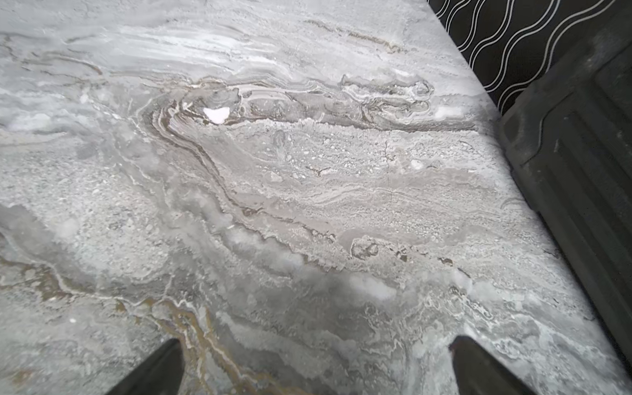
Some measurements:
which nearer the spot at column 278, row 94 vs the spot at column 131, row 269 = the spot at column 131, row 269
the spot at column 142, row 69 camera range = 245 mm
closer one (the spot at column 52, row 130, the spot at column 132, row 364) = the spot at column 132, row 364
